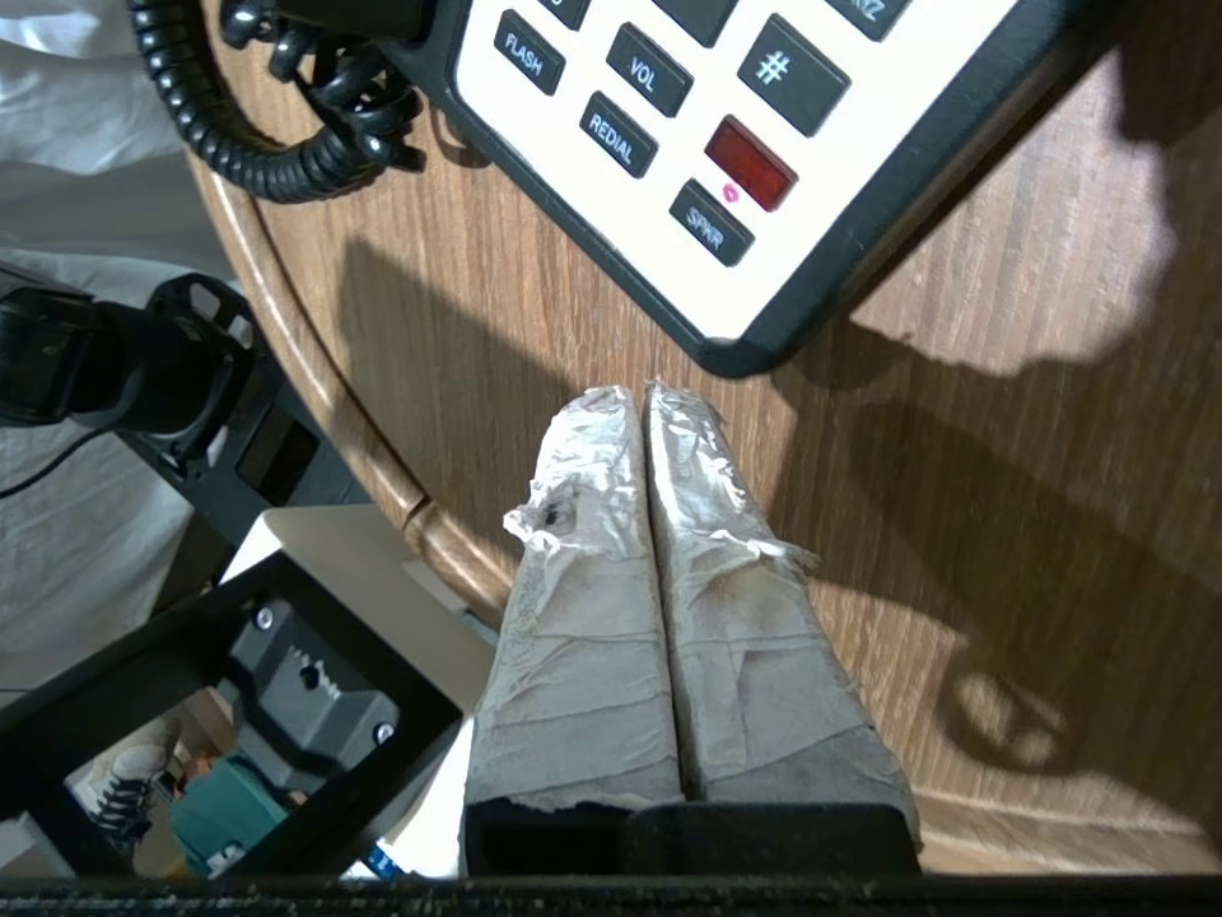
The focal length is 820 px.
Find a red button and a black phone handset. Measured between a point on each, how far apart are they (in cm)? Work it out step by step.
Red button: at (736, 150), depth ≈ 12.0 cm
Black phone handset: at (357, 91), depth ≈ 16.6 cm
Gap in the image plane ≈ 7.4 cm
Depth gap = 16.6 − 12.0 = 4.6 cm
Distance = √(gap in the image plane² + depth gap²) = √(7.4² + 4.6²) = 8.7 cm
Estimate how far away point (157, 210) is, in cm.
57.7
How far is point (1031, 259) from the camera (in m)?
0.134
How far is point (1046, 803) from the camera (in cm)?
17.2
